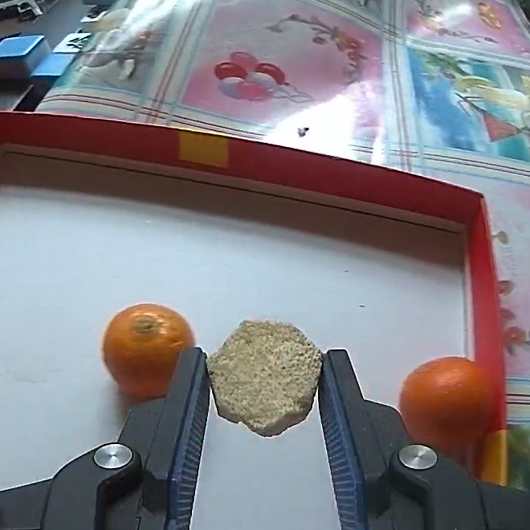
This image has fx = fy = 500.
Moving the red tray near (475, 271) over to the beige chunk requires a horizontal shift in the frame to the left.
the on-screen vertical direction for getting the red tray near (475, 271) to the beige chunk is down
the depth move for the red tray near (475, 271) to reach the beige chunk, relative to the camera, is closer
